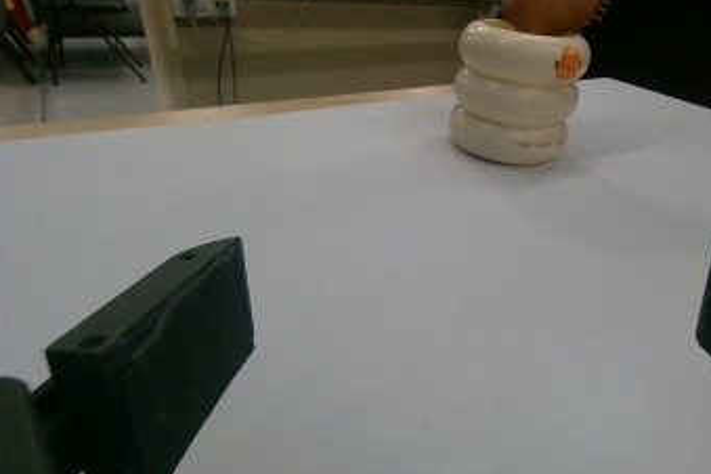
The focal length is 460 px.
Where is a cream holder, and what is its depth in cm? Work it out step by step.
Position in the image: (519, 72)
Endpoints: (501, 162), (527, 35)
Span in the image = √((527 - 501)² + (162 - 35)²) = 130 px
Actual span ≈ 9.4 cm
Depth = focal length · actual span / span in the image = 460 · 9.4 / 130 = 33.3 cm
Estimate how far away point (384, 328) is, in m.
0.20
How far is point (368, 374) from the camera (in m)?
0.18
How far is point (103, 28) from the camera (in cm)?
263.9
